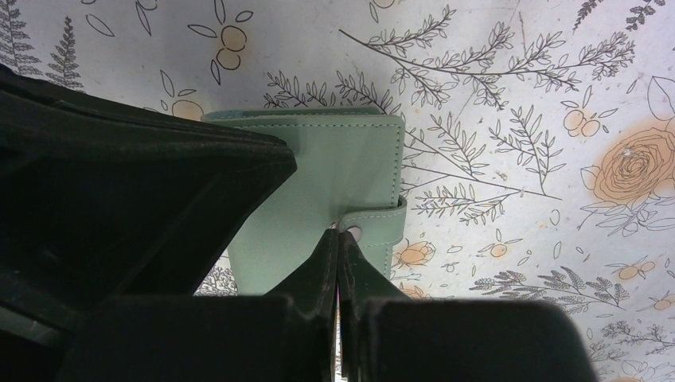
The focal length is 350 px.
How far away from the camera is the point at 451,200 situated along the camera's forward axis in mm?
173

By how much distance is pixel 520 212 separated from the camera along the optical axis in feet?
0.589

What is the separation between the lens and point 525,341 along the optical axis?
31 mm

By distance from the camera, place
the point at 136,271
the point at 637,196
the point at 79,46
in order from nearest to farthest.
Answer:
the point at 136,271 → the point at 79,46 → the point at 637,196

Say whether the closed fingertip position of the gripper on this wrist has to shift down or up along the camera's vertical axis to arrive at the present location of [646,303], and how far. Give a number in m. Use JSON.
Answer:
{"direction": "down", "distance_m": 0.053}

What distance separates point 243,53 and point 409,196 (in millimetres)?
98

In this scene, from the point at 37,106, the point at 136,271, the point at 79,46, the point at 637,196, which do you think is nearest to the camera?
the point at 37,106

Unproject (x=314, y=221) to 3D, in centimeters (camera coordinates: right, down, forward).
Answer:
(-1.2, 1.2, 15.8)

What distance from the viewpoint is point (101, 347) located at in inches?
1.21

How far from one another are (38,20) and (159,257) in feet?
0.334

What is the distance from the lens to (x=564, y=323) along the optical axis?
3.2cm

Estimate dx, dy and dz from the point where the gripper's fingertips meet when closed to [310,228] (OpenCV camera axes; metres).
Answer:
(-0.013, -0.003, 0.011)

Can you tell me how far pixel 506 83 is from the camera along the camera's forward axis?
0.473ft

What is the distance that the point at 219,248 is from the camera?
0.116m

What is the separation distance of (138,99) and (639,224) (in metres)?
0.259

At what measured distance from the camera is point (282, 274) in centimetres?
17.8

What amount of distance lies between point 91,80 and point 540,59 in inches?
7.12

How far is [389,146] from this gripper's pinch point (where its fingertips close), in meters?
0.044

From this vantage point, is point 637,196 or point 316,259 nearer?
point 316,259

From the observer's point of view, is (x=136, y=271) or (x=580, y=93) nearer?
(x=136, y=271)

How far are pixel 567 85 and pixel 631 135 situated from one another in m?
0.046

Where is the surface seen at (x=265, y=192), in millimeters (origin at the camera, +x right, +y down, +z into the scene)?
(-28, -1, 128)

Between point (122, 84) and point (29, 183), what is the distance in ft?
0.273

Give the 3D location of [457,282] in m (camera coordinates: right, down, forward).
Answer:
(0.069, 0.052, 0.203)

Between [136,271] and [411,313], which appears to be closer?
[411,313]

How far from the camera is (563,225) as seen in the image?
186 mm

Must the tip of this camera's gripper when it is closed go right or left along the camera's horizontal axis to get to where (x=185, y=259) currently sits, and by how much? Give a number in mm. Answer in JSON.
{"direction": "left", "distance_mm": 48}
